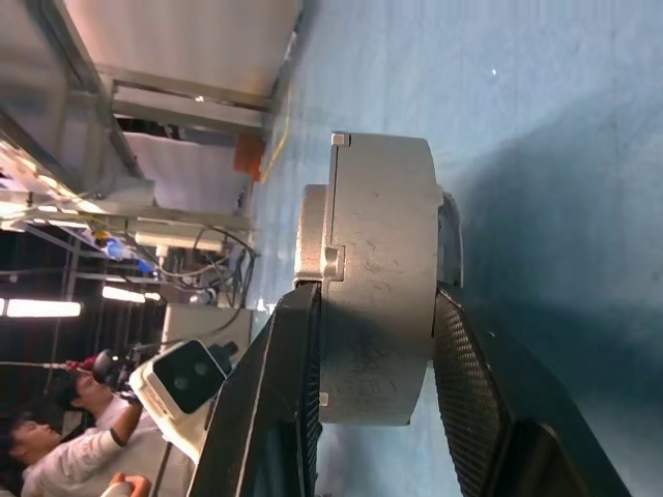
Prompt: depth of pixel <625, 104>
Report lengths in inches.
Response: ~4 in

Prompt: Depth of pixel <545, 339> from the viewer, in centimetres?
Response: ~12 cm

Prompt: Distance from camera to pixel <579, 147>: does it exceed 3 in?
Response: Yep

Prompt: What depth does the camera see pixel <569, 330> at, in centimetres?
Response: ~11 cm

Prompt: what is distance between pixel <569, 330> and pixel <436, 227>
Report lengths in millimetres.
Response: ~54 mm

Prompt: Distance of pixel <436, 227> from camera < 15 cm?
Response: Yep

